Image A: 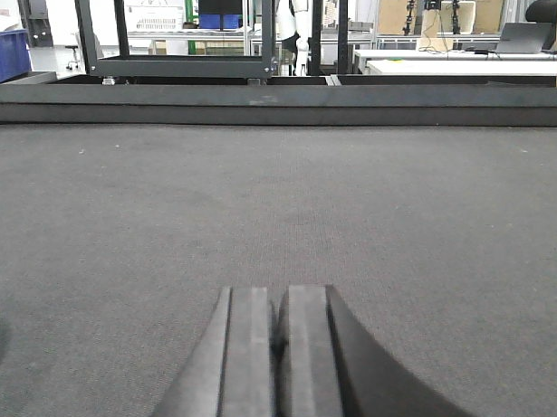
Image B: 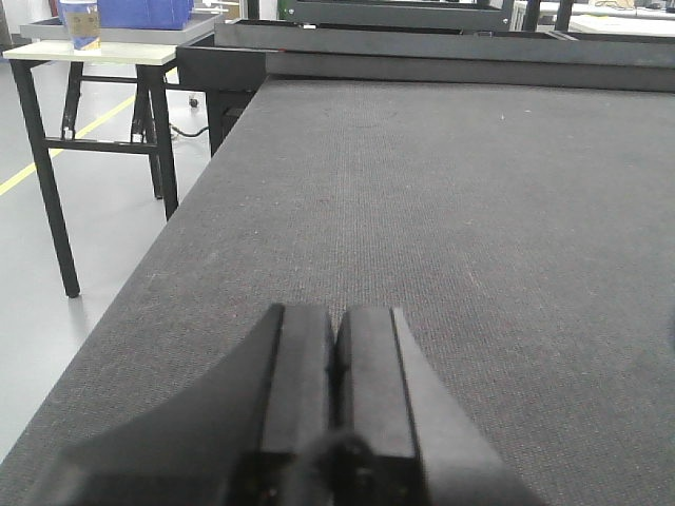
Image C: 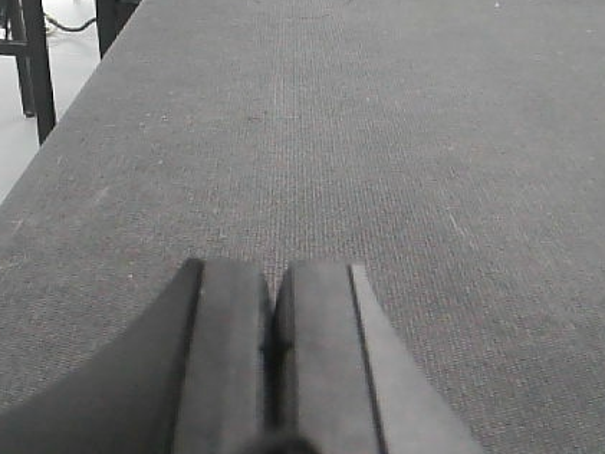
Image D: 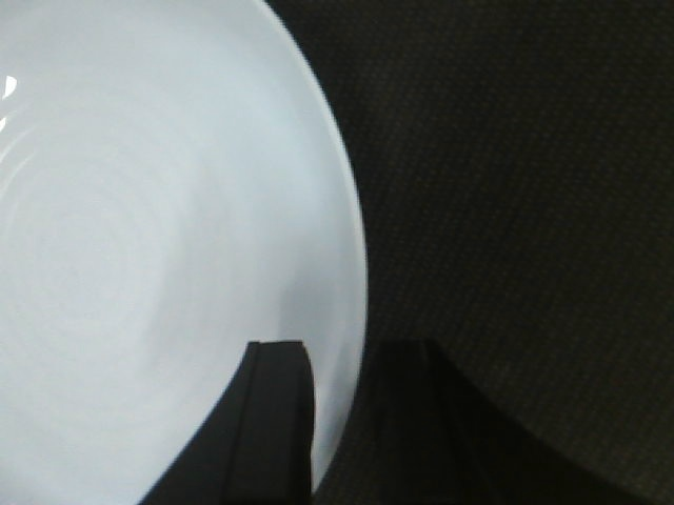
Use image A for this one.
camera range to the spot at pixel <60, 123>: 0.968 m
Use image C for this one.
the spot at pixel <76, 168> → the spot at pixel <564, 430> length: 0.289 m
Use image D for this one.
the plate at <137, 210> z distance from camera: 0.142 m
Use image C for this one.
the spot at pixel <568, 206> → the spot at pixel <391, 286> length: 0.137 m
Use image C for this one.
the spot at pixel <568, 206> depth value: 0.408 m
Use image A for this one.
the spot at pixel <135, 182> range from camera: 0.645 m
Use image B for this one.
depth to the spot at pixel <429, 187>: 0.528 m
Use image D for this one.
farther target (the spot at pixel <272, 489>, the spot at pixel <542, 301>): the spot at pixel <542, 301>
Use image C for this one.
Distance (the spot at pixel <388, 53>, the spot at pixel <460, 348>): 0.371 m
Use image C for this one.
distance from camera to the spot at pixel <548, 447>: 0.263 m
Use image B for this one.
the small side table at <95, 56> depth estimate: 1.273 m
